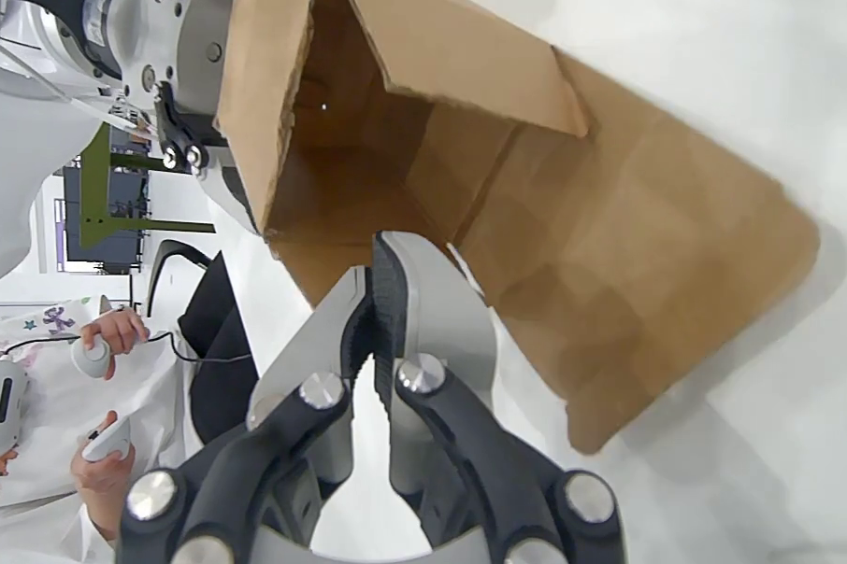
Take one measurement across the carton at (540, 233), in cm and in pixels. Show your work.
True size ~ 17.4 cm
Edges: (227, 63), (733, 338)
Apparent size = sqrt((733 - 227)**2 + (338 - 63)**2) = 576 px
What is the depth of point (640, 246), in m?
0.12
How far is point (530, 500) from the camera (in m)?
0.06
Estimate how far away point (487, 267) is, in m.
0.16
